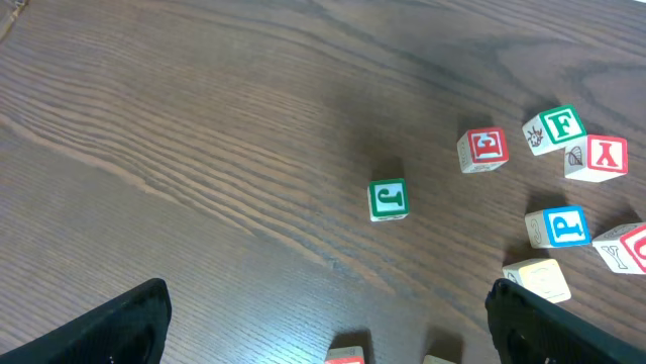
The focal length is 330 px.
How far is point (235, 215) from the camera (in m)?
0.31
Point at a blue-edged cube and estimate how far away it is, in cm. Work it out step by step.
Pixel: (557, 225)
Opposite edges: (555, 209), (560, 247)
Span in pixels = √((560 - 555)² + (247 - 209)²) = 38 px
True span ≈ 2.9 cm
Distance = focal length × true span / span in pixels = 330 × 2.9 / 38 = 25.2 cm
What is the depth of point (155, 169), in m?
0.33
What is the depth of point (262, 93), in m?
0.34
